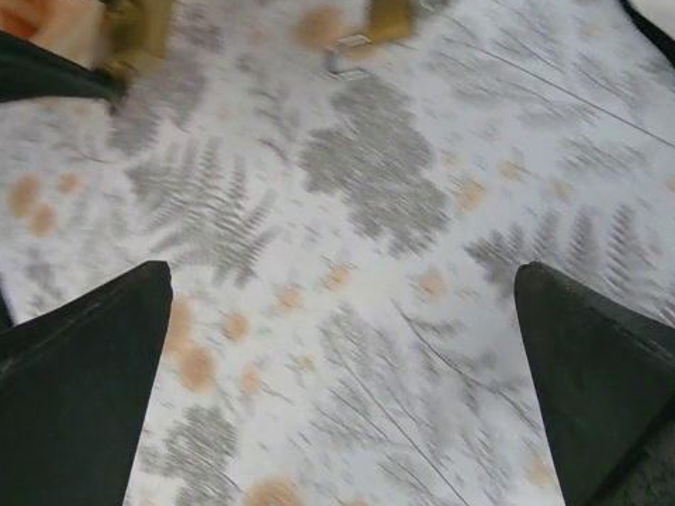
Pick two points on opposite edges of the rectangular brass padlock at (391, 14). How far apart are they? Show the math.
Actual span ≈ 3.3 cm
Edges: (367, 14), (414, 14)
Span in pixels = 414 - 367 = 47 px
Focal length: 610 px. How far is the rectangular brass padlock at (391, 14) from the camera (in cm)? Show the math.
Depth = focal length × actual span / span in pixels = 610 × 3.3 / 47 = 42.8 cm
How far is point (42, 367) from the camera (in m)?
0.088
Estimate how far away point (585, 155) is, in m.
0.337
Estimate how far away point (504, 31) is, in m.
0.382
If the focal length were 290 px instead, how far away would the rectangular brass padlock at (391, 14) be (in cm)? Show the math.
Depth = focal length × actual span / span in pixels = 290 × 3.3 / 47 = 20.4 cm
